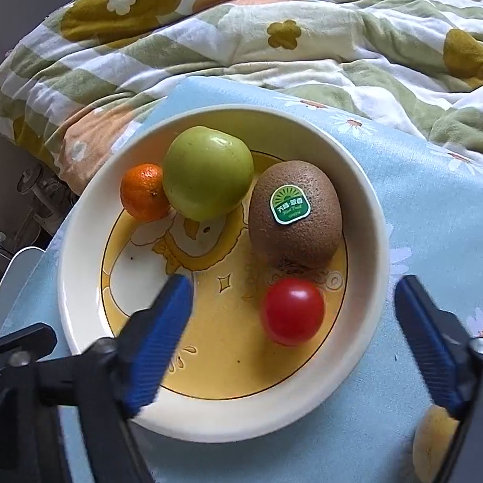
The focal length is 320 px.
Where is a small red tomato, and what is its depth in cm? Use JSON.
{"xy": [294, 303], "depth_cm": 14.5}
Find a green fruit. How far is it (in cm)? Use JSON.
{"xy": [206, 167], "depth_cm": 16.7}
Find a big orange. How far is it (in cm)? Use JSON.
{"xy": [143, 197], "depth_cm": 18.3}
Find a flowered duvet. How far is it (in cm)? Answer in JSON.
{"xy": [413, 39], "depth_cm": 49.8}
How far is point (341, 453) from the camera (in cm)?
13.2
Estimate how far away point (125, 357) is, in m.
0.067
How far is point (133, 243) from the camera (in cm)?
20.0
